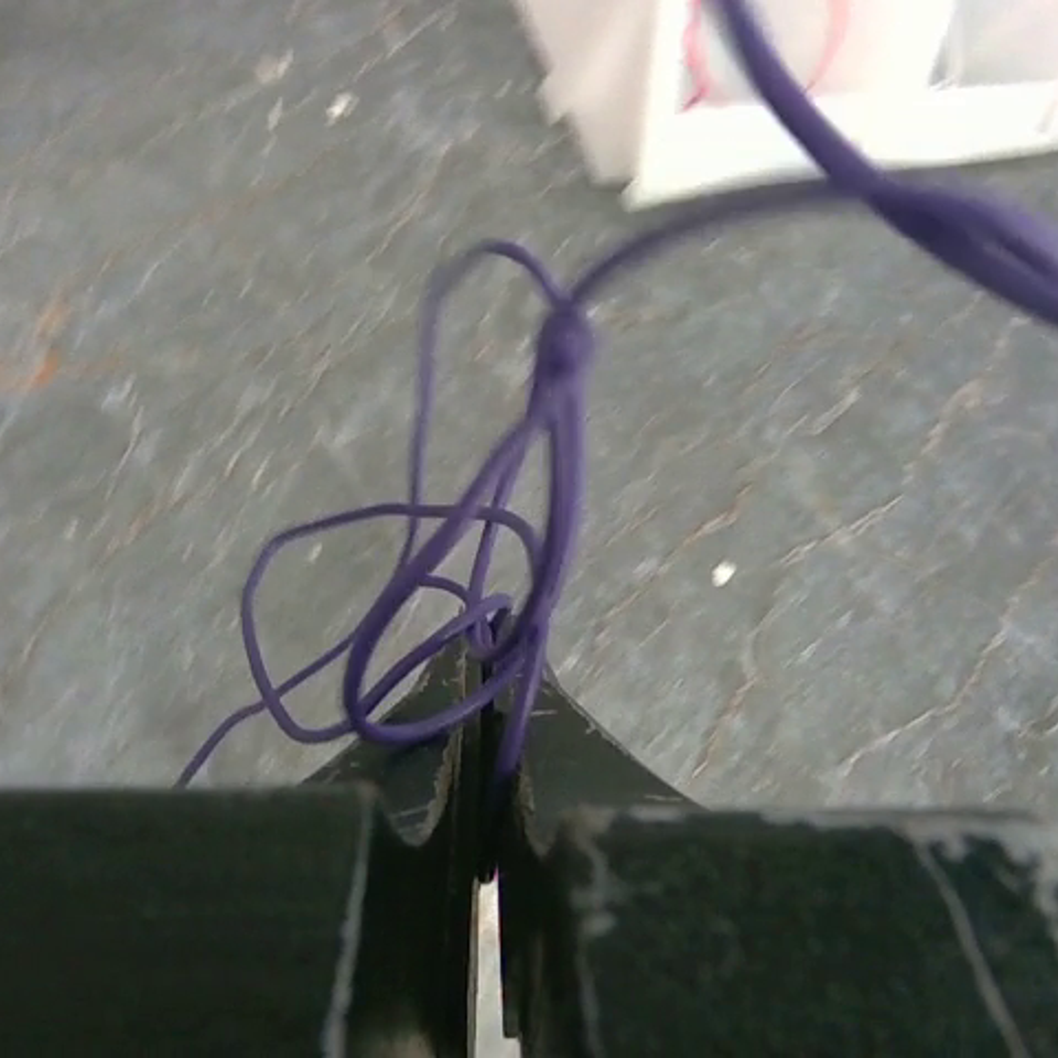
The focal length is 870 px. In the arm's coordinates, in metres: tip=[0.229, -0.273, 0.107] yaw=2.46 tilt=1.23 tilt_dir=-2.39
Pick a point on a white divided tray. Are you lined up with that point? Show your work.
White divided tray: pixel (970, 93)
Going straight down, the gripper lands at: (367, 716)
Gap right in the image ≈ 0.221 m
Gap up in the image ≈ 0.248 m
Image right, in the arm's axes = (cos(yaw), sin(yaw)) = (cos(2.46), sin(2.46)) = (-0.777, 0.630)
Image up, in the arm's axes = (-sin(yaw), cos(yaw)) = (-0.630, -0.777)
Move = gap right × image right + gap up × image up = 0.221 × (-0.777, 0.630) + 0.248 × (-0.630, -0.777) = (-0.328, -0.053) m
Goal = tip + move = (0.229, -0.273) + (-0.328, -0.053) = (-0.099, -0.326) m
Distance to move = √((-0.328)² + (-0.053)²) = 0.332 m
Lined up (within 0.02 m)? 0.332 ≥ 0.02, so no
